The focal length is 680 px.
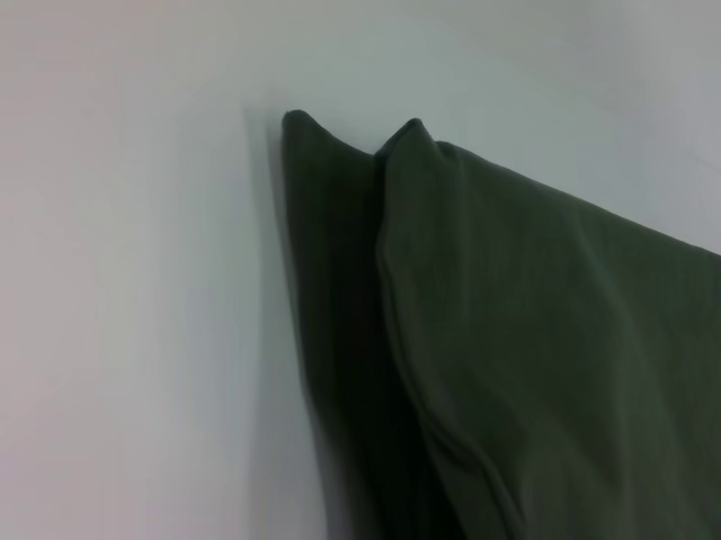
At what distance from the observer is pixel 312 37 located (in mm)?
302

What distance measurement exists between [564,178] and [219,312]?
24.3 cm

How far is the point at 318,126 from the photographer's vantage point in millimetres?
268

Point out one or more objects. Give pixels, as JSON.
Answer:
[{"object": "shirt", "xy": [507, 360]}]

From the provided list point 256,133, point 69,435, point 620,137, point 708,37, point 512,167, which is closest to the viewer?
point 69,435

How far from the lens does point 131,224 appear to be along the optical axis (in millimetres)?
204

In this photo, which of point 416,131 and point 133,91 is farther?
point 416,131

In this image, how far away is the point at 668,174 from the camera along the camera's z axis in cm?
46.8

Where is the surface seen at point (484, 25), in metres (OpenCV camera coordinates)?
(0.078, -0.147, 0.407)

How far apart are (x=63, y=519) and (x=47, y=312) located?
5.2 centimetres

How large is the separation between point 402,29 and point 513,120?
0.260ft

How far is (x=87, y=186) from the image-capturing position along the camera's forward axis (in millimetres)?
201

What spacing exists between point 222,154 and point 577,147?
9.77 inches

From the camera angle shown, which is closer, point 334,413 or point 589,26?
point 334,413

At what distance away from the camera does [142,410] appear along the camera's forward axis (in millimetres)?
181

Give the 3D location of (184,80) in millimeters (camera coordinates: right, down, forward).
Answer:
(-59, -68, 244)

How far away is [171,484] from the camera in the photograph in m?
0.18

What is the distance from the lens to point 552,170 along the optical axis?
0.38m
